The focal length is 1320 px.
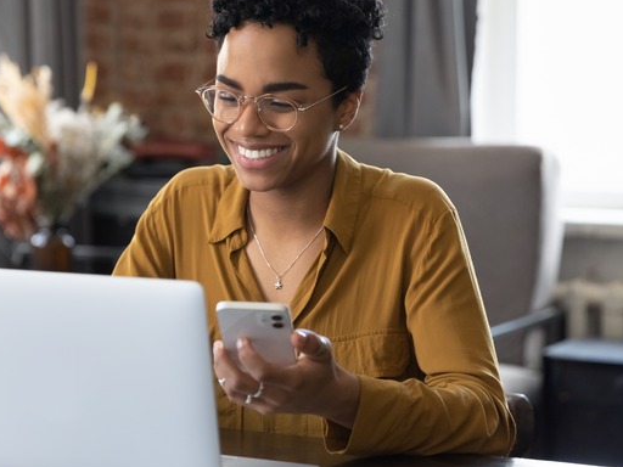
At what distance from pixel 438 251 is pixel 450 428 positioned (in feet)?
1.09

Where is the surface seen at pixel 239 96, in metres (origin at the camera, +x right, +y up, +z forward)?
(-0.10, 0.20, 1.92)

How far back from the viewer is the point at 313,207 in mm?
2042

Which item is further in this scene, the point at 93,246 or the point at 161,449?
the point at 93,246

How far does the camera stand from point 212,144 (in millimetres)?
4832

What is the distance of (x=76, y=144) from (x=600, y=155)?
5.59ft

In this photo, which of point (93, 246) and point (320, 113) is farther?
point (93, 246)

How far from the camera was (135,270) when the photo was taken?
210 centimetres

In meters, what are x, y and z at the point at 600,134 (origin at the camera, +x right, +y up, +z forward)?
(0.94, 0.32, 4.36)

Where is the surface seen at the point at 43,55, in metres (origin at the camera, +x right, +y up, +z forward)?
(-0.92, 0.61, 4.52)

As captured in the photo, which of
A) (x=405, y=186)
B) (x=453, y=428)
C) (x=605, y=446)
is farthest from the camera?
(x=605, y=446)

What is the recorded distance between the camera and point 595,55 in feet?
14.2

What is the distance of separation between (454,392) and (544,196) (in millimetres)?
2118

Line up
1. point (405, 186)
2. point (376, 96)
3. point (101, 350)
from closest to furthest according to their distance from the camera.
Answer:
point (101, 350)
point (405, 186)
point (376, 96)

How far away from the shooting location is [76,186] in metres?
4.16

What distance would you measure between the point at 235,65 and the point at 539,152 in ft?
6.70

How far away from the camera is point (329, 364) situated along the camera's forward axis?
1541 millimetres

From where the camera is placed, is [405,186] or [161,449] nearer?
[161,449]

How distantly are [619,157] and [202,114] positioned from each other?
1.55 meters

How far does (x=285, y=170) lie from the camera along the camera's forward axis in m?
1.95

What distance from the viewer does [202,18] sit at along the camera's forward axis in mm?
4932

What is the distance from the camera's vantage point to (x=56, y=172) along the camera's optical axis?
4110 mm

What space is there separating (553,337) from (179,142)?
4.87ft
